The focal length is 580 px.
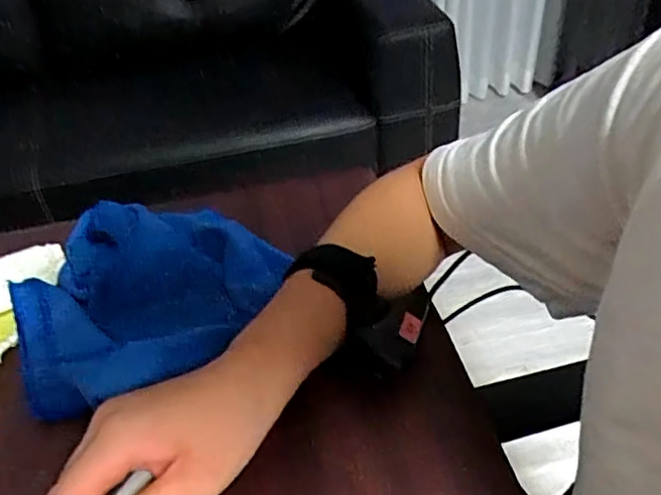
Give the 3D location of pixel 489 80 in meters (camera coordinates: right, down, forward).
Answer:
(0.733, -0.775, 2.746)

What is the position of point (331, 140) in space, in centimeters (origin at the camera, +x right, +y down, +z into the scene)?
(0.0, -28.2, 152.5)

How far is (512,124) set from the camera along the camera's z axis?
1.222ft

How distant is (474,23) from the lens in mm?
2700

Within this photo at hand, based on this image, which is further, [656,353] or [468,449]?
[468,449]

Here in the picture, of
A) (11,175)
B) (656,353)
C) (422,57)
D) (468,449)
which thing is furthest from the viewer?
(422,57)

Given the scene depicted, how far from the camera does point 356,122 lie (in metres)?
1.534

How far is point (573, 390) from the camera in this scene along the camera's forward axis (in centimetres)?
50.7

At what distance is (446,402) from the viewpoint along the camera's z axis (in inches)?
14.23

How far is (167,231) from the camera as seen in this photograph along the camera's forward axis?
1.463 feet

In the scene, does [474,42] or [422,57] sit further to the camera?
[474,42]

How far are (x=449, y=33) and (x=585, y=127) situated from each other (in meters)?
1.433

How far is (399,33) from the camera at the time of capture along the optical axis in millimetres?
1413

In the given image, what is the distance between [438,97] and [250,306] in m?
1.460

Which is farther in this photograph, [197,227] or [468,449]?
[197,227]

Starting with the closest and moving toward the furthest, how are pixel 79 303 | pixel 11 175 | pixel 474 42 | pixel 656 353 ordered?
1. pixel 656 353
2. pixel 79 303
3. pixel 11 175
4. pixel 474 42

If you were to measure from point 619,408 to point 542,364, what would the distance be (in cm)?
117.9

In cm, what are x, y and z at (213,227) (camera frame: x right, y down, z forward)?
(-9.6, -1.6, 46.5)

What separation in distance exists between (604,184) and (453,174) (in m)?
0.113

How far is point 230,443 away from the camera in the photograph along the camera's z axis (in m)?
0.278

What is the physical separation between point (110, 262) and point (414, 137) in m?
1.419

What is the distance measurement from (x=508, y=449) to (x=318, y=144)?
3.766 feet

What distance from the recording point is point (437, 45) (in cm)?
159.6
